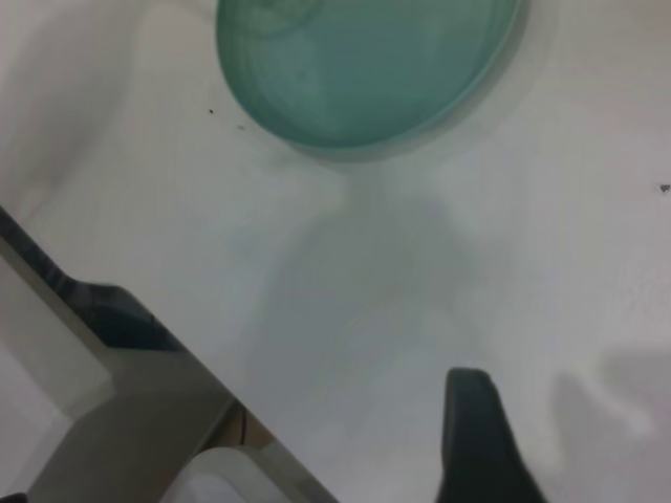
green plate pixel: <367, 63>
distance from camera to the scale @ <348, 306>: not in view
